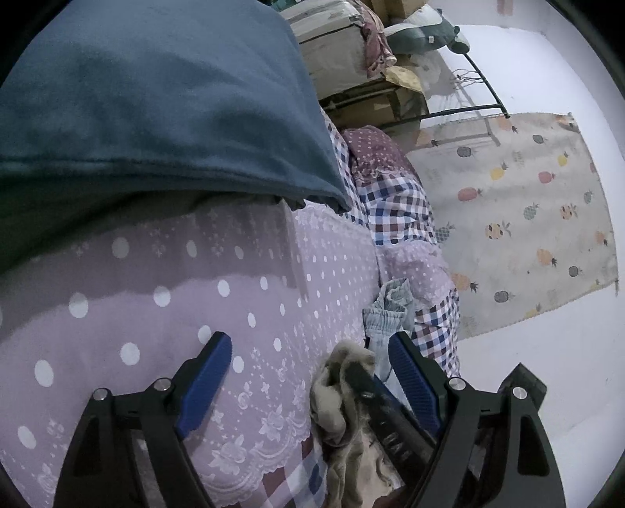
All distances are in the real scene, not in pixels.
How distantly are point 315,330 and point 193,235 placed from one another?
7.21 inches

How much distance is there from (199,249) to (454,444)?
0.447 ft

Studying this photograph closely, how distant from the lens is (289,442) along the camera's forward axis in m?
0.142

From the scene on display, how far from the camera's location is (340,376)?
0.652 ft

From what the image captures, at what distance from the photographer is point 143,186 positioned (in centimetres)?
6.6

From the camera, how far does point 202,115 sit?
69mm

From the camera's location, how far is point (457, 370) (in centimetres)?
76.8

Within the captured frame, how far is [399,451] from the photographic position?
8.9 cm

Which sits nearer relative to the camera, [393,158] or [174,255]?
[174,255]

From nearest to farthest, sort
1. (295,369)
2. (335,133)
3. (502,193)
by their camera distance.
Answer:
(295,369)
(335,133)
(502,193)

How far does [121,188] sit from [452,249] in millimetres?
1316

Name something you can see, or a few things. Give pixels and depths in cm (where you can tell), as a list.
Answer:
- folded dark blue cloth (155, 97): 5.1 cm
- light blue garment (387, 312): 45.1 cm
- bedspread (195, 292): 11.1 cm
- checked pillow (394, 195): 67.9 cm
- pineapple-print cloth (527, 219)
- case (343, 58)

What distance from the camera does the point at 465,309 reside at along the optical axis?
3.521 feet

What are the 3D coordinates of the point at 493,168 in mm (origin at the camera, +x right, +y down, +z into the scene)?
(1014, -561, 934)

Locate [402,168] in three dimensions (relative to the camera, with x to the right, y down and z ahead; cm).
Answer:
(32.2, -35.1, 72.2)

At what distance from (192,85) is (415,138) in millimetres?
1402

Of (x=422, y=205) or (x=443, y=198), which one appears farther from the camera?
(x=443, y=198)

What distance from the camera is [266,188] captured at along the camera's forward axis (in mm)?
119
